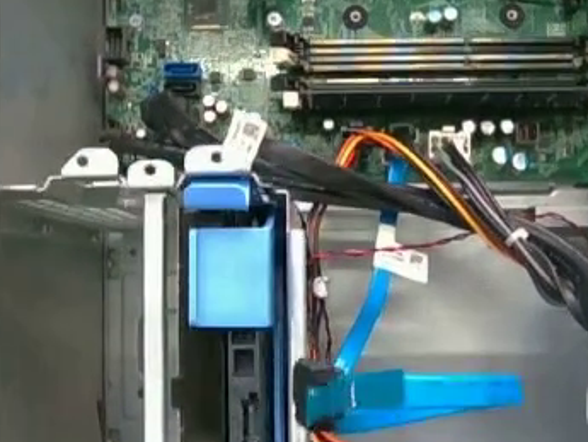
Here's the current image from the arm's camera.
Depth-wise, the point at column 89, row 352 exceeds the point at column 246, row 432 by 5.1 inches.
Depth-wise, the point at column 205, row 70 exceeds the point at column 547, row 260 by 2.8 inches.
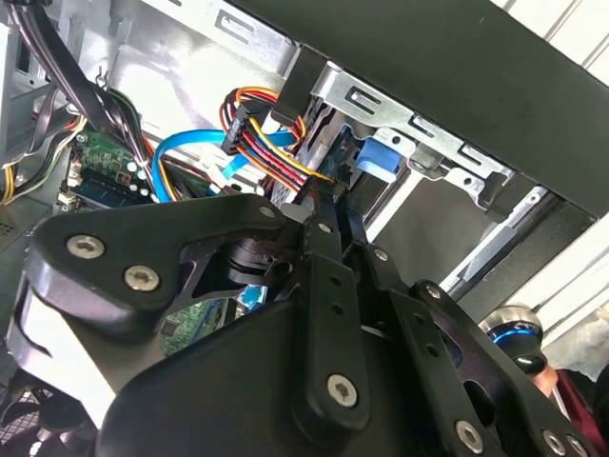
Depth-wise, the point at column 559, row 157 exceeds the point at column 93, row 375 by 2.8 inches.
